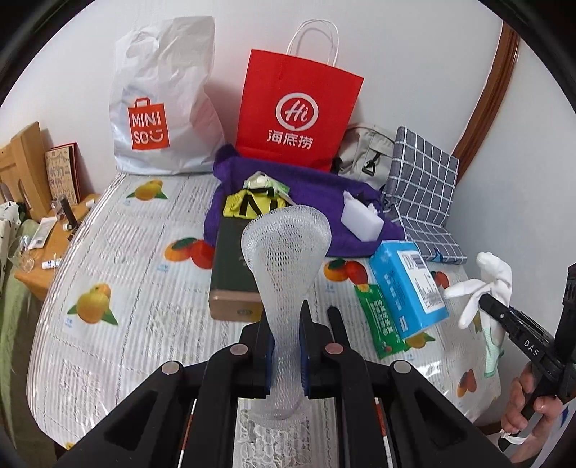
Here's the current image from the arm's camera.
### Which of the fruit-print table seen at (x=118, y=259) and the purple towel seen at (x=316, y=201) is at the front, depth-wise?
the fruit-print table

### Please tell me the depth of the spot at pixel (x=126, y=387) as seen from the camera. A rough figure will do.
167 mm

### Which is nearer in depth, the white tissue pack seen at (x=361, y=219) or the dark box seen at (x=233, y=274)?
the dark box

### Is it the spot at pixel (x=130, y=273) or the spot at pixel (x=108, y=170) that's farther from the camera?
the spot at pixel (x=108, y=170)

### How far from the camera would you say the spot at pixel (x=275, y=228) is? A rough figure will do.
110 mm

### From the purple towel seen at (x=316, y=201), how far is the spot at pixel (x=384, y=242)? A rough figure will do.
174 mm

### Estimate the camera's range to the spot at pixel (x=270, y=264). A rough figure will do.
104 mm

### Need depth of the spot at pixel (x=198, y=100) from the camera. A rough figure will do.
292 mm

